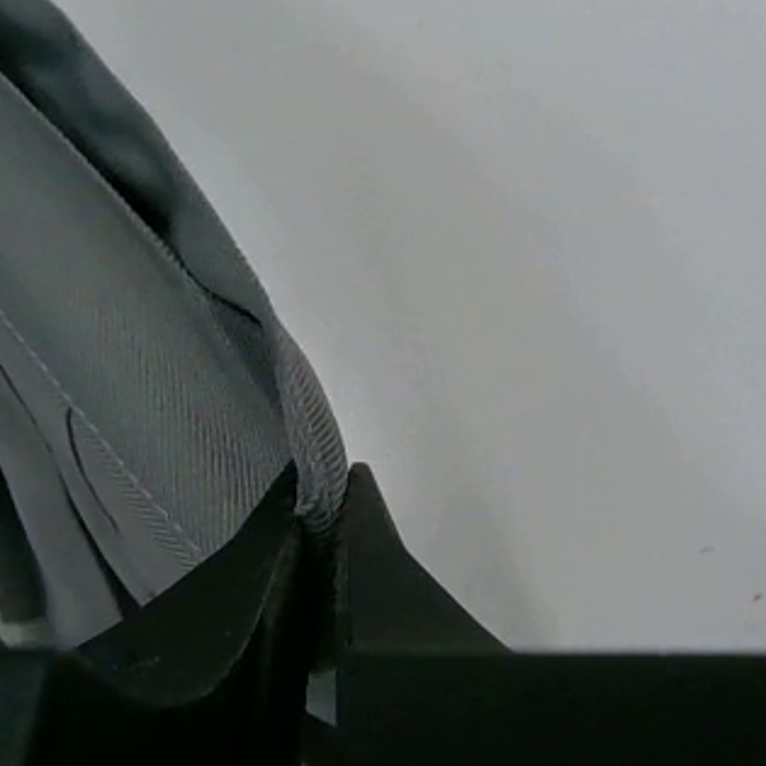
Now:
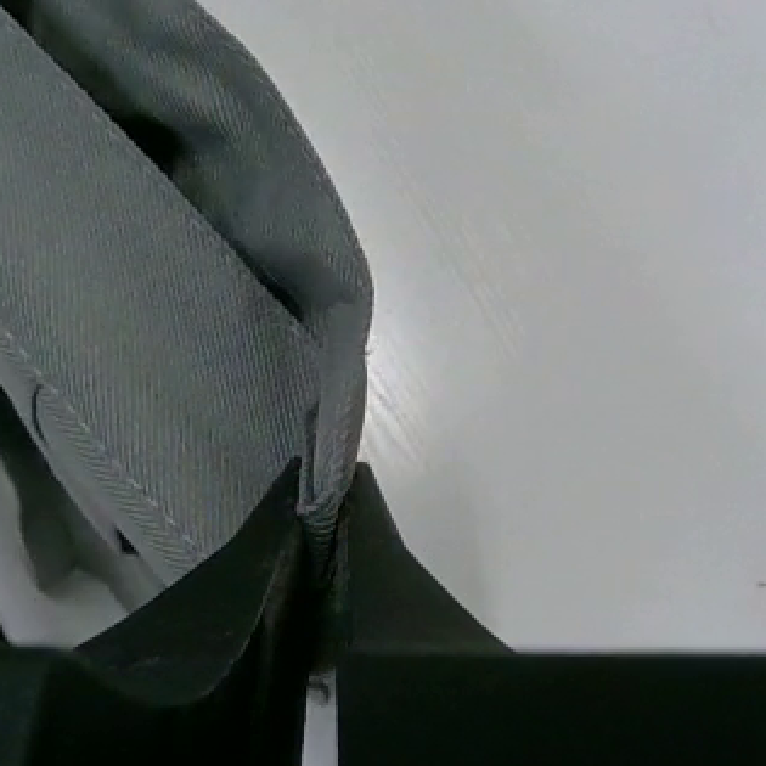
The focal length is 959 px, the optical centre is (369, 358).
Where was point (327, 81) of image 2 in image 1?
[273, 159]
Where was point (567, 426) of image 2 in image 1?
[517, 431]
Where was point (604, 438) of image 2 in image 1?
[550, 438]
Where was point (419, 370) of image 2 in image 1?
[382, 396]
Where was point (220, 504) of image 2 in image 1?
moved
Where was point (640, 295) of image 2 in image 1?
[566, 313]
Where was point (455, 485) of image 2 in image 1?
[425, 493]
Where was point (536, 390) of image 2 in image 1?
[486, 403]
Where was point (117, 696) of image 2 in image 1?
on the gripper
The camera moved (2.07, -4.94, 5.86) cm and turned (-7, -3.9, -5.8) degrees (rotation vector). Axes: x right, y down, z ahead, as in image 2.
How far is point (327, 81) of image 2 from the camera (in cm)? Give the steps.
Same point in image 1: (273, 159)
Lens distortion: small
Corrected for the turn = (273, 159) rotated by (7, 3.9, 5.8) degrees = (364, 28)
Disparity in y = 28 - 81 = -53 px
Pixels from centre = 28 - 358 = -330 px
Depth = (focal length * move down - pixels from centre * move ahead) / disparity = (959 * (-4.94) - (-330) * 5.86) / (-53) = (-4737.46 - (-1933.8)) / (-53) = -2803.66 / (-53) = 52.9 cm
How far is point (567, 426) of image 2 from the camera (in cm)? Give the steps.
Same point in image 1: (517, 431)
Lens distortion: small
Corrected for the turn = (517, 431) rotated by (7, 3.9, 5.8) degrees = (582, 332)
Disparity in y = 332 - 426 = -94 px
Pixels from centre = 332 - 358 = -26 px
Depth = (focal length * move down - pixels from centre * move ahead) / disparity = (959 * (-4.94) - (-26) * 5.86) / (-94) = (-4737.46 - (-152.36)) / (-94) = -4585.1 / (-94) = 48.8 cm
